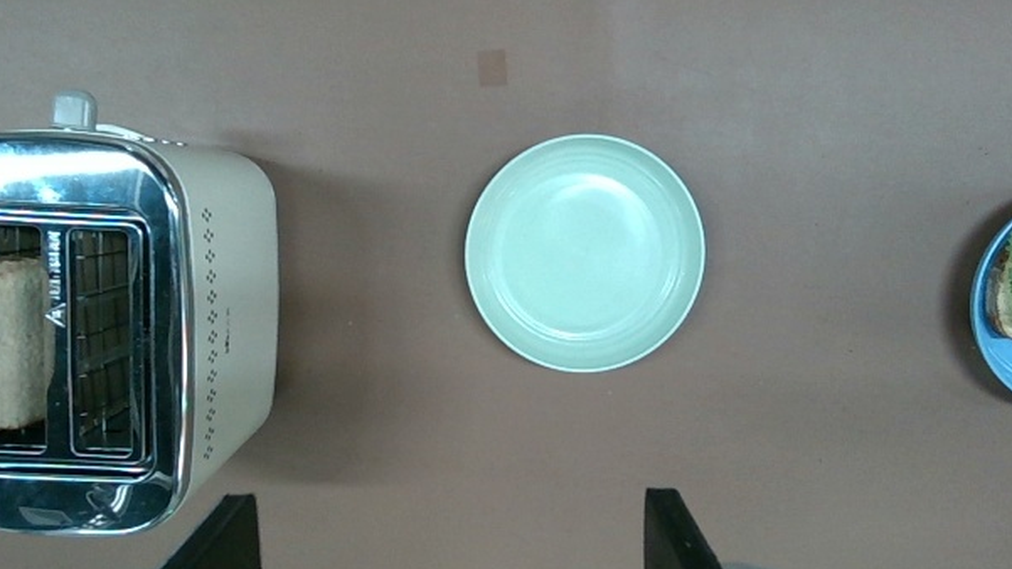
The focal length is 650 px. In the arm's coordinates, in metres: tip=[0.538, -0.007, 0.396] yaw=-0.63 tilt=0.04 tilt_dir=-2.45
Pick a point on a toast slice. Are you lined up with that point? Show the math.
Toast slice: pixel (4, 332)
Going straight down, the gripper lands at: (489, 277)
Error right in the image ≈ -0.280 m
Error up in the image ≈ 0.000 m
Image right, in the arm's axes = (cos(yaw), sin(yaw)) = (cos(-0.63), sin(-0.63)) = (0.808, -0.589)
Image up, in the arm's axes = (-sin(yaw), cos(yaw)) = (0.589, 0.808)
Move = error right × image right + error up × image up = -0.280 × (0.808, -0.589) + 0.000 × (0.589, 0.808) = (-0.226, 0.165) m
New position = tip + move = (0.538, -0.007) + (-0.226, 0.165) = (0.312, 0.158) m
Length of the move = √((-0.226)² + 0.165²) = 0.280 m
Lined up (within 0.02 m)? 0.280 ≥ 0.02, so no
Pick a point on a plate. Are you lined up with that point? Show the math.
Plate: pixel (586, 236)
Going straight down, the gripper lands at: (489, 277)
Error right in the image ≈ 0.084 m
Error up in the image ≈ 0.031 m
Image right, in the arm's axes = (cos(yaw), sin(yaw)) = (cos(-0.63), sin(-0.63)) = (0.808, -0.589)
Image up, in the arm's axes = (-sin(yaw), cos(yaw)) = (0.589, 0.808)
Move = error right × image right + error up × image up = 0.084 × (0.808, -0.589) + 0.031 × (0.589, 0.808) = (0.086, -0.024) m
New position = tip + move = (0.538, -0.007) + (0.086, -0.024) = (0.624, -0.031) m
Length of the move = √(0.086² + (-0.024)²) = 0.089 m
Lined up (within 0.02 m)? 0.089 ≥ 0.02, so no
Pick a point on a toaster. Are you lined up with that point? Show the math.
Toaster: pixel (152, 234)
Going straight down, the gripper lands at: (489, 277)
Error right in the image ≈ -0.192 m
Error up in the image ≈ 0.054 m
Image right, in the arm's axes = (cos(yaw), sin(yaw)) = (cos(-0.63), sin(-0.63)) = (0.808, -0.589)
Image up, in the arm's axes = (-sin(yaw), cos(yaw)) = (0.589, 0.808)
Move = error right × image right + error up × image up = -0.192 × (0.808, -0.589) + 0.054 × (0.589, 0.808) = (-0.123, 0.157) m
New position = tip + move = (0.538, -0.007) + (-0.123, 0.157) = (0.415, 0.150) m
Length of the move = √((-0.123)² + 0.157²) = 0.199 m
Lined up (within 0.02 m)? 0.199 ≥ 0.02, so no
